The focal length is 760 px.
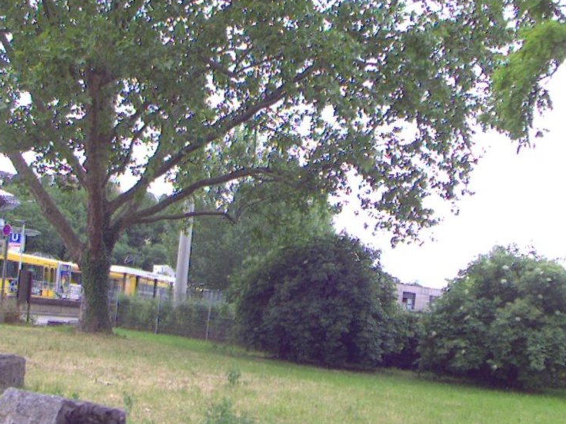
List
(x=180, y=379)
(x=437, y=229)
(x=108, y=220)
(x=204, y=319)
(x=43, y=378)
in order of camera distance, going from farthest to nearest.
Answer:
1. (x=204, y=319)
2. (x=437, y=229)
3. (x=108, y=220)
4. (x=180, y=379)
5. (x=43, y=378)

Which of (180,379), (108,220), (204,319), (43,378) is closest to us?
(43,378)

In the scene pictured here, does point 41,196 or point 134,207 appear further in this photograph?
point 134,207

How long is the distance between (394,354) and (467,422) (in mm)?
15348

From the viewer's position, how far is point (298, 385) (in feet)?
46.3

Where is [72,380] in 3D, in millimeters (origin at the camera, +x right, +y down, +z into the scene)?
(-3129, 2402, 10956)

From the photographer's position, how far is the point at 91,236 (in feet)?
67.6

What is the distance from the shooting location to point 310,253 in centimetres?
2411

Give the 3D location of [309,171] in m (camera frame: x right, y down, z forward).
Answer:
(0.67, -0.98, 20.30)

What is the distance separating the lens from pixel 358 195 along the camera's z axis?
22.2 meters

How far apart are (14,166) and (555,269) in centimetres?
1513

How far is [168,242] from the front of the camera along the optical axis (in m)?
42.3

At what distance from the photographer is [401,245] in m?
24.0

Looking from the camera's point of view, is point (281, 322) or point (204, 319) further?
point (204, 319)

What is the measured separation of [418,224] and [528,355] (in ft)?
16.0

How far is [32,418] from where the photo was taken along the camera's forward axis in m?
5.30

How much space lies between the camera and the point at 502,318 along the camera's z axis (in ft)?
67.1

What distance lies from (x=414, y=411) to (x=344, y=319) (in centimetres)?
1017

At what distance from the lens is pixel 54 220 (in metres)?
21.5

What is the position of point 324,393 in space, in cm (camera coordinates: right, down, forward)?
(73, 305, 1300)

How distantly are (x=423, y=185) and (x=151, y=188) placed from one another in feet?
25.0

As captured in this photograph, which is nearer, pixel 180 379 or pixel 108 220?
pixel 180 379

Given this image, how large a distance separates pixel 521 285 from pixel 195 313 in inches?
565
